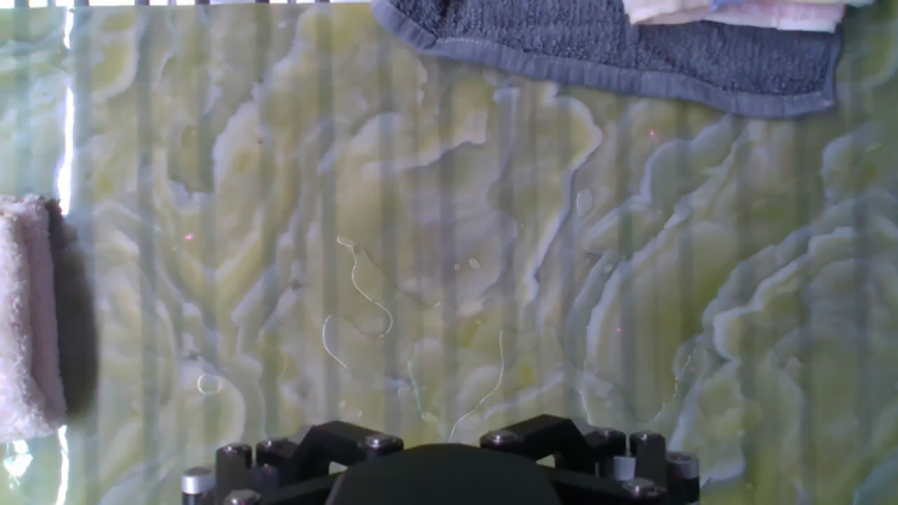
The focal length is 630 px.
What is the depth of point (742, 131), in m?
0.429
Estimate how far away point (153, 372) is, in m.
0.421
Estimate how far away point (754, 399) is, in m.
0.429
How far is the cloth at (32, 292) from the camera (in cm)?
39.5
